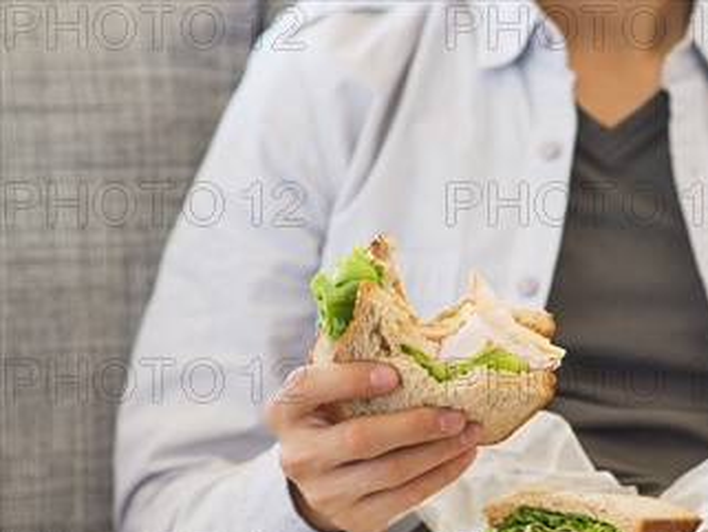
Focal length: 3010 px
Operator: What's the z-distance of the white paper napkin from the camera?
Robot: 5.7 feet
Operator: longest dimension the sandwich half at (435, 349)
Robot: 0.4 feet
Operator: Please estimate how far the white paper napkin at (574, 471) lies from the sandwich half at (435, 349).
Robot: 0.7 feet
